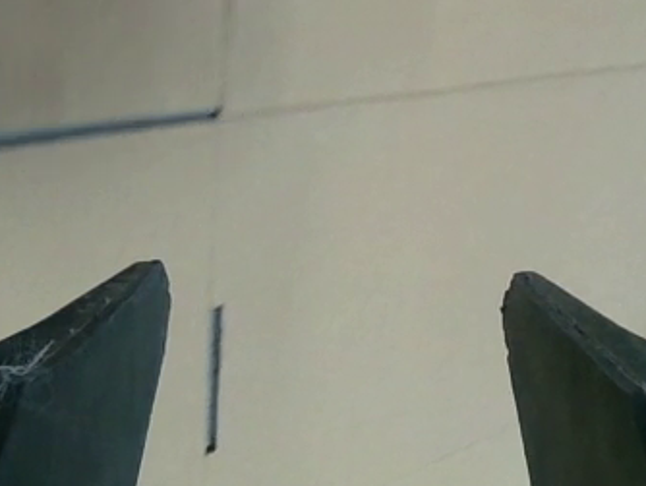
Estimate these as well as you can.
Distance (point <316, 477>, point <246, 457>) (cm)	4.1
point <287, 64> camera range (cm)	21.0
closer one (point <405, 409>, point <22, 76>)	point <22, 76>
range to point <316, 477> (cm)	30.8
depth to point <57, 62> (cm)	17.6
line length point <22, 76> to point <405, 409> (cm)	20.9
